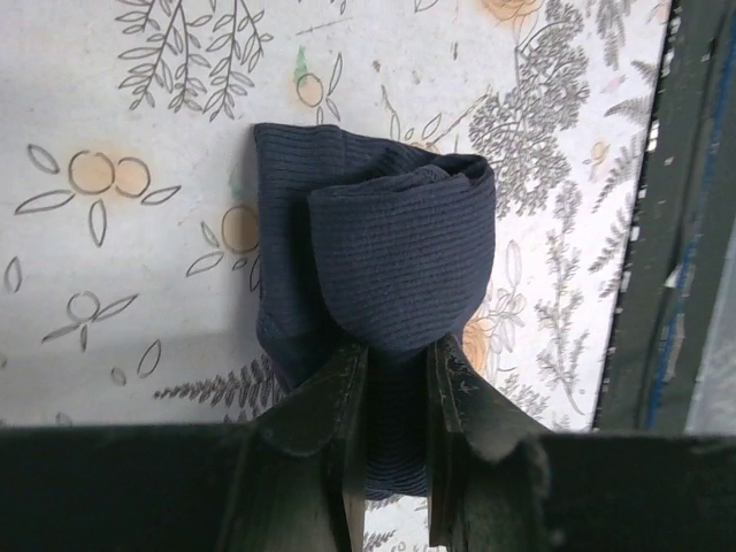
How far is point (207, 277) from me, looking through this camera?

~13.7 centimeters.

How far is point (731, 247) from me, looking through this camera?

~30.6 centimeters.

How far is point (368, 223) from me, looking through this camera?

~11.7 centimeters.

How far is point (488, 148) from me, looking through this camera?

~17.9 centimeters.

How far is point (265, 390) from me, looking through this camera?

~15.3 centimeters.

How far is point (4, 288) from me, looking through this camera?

~11.4 centimeters.

